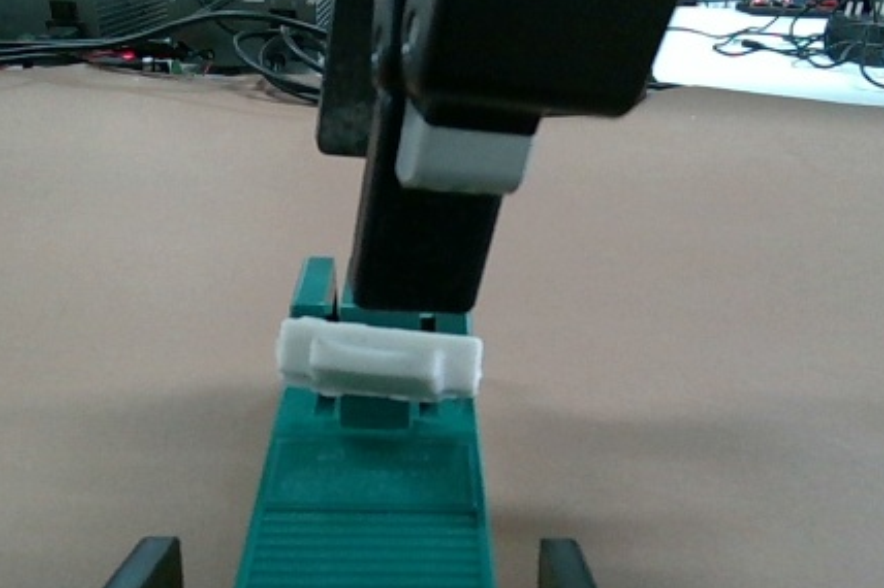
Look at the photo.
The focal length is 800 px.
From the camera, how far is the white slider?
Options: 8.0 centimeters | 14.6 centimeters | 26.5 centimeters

14.6 centimeters

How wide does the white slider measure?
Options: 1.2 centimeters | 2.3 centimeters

1.2 centimeters

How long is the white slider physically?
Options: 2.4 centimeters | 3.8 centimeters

3.8 centimeters

